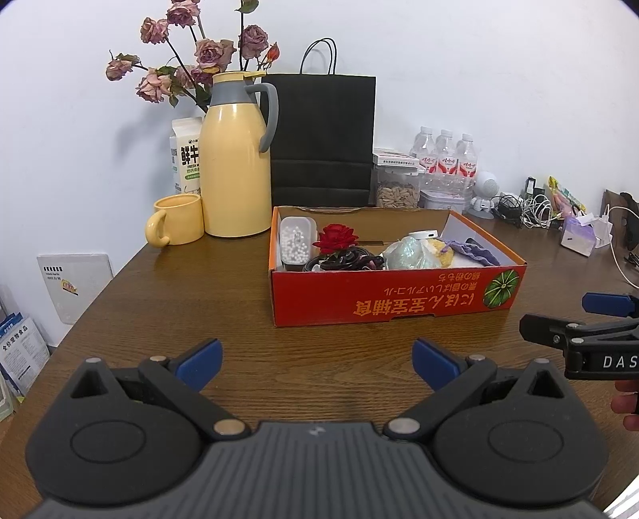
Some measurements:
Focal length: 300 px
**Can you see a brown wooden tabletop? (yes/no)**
Yes.

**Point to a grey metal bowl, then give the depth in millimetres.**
Not in this picture.

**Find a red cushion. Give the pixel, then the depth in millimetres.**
Red cushion not visible.

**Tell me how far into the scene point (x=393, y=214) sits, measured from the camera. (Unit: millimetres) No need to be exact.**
517 millimeters.

